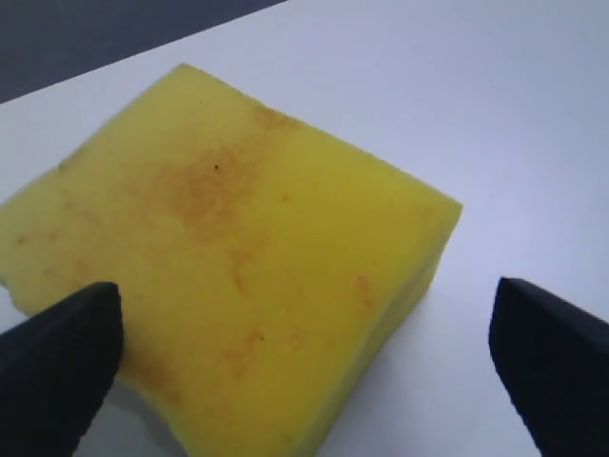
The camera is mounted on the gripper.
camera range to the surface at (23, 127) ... 0.269m
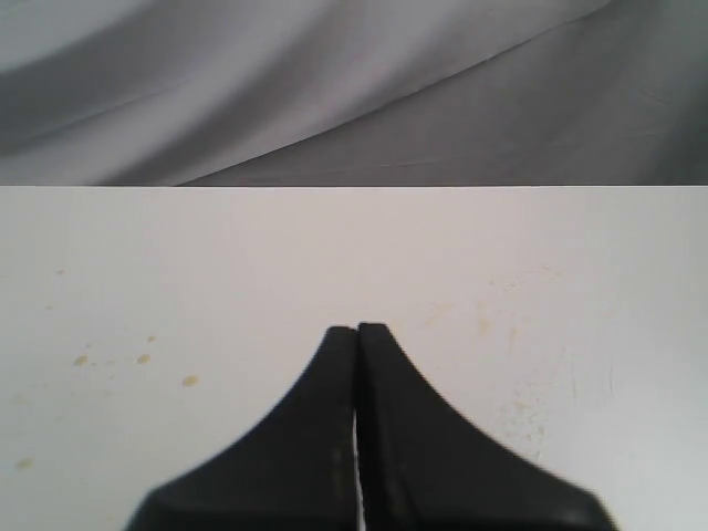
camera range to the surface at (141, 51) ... 1.054m
